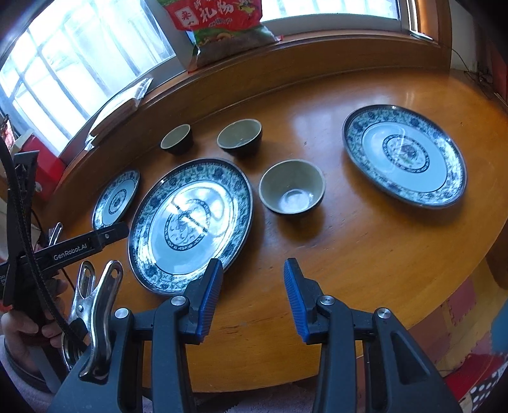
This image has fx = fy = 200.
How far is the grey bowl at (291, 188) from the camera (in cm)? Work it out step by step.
Real size ~ 5.0 cm
Edges: (292, 159), (292, 214)
Size in the image = 214 - 159 = 55 px
Depth = focal length * real size / size in the image = 200 * 5.0 / 55 = 18.2 cm
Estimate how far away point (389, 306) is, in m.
0.115
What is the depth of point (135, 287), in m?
0.199
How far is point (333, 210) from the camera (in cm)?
17.0
